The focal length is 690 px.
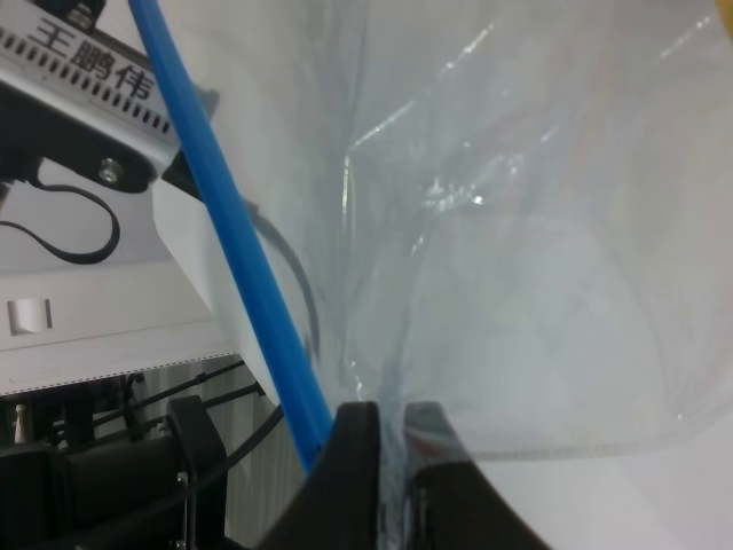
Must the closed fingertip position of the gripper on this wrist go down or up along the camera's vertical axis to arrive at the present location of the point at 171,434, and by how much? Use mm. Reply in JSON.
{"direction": "down", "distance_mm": 105}

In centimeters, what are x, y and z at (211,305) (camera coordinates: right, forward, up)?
(-15.6, 70.5, -2.7)

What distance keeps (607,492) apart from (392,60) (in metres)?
0.230

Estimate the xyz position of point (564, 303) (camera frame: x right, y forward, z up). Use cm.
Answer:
(8.1, 28.2, -1.0)

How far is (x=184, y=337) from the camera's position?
125.3 centimetres

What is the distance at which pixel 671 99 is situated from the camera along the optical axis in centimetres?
22.9

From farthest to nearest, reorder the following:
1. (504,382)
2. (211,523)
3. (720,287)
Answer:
(211,523) > (504,382) > (720,287)

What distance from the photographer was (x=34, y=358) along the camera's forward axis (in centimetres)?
120.6

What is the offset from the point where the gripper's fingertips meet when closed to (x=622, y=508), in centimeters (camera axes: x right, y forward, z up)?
(8.9, 13.3, -5.2)

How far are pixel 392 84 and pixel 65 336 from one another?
104.0 cm

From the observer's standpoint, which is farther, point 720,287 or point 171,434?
point 171,434

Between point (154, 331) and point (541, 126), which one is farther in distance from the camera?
point (154, 331)

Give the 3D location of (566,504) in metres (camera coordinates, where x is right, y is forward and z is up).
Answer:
(0.081, 0.278, -0.090)

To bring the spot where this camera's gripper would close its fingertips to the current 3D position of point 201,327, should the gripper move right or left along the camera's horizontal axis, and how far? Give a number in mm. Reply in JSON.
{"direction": "left", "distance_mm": 303}

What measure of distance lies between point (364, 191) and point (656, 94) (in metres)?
0.177

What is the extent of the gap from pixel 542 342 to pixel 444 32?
150mm

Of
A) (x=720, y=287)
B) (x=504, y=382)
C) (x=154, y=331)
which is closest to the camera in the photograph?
(x=720, y=287)

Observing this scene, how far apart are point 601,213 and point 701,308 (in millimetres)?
54

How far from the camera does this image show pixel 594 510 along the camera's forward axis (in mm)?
264

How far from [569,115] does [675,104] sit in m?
0.050

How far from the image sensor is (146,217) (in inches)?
37.02

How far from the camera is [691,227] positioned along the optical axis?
23.1 cm

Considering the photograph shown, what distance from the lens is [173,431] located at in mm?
594

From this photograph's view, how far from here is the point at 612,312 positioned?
26.5 centimetres

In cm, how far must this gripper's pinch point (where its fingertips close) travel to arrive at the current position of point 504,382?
19.7

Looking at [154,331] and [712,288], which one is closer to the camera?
[712,288]

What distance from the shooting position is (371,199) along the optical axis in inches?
14.90
